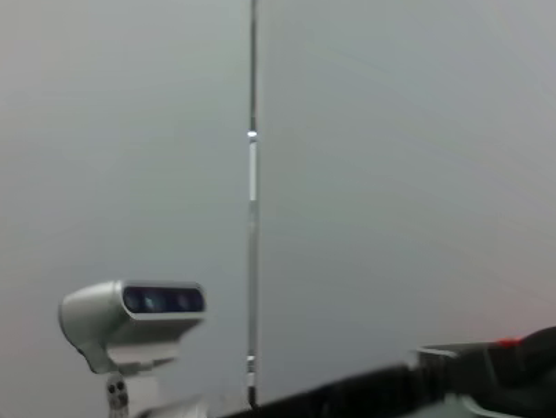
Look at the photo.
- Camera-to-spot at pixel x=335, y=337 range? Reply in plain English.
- Approximately 750mm.
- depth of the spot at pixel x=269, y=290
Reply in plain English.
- 743mm from the camera.
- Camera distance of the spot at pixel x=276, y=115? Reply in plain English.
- Around 744mm.
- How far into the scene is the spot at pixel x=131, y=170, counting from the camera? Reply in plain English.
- 725mm from the camera.
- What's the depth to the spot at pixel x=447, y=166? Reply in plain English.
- The depth is 773mm.
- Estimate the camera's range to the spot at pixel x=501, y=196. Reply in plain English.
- It's 786mm away.
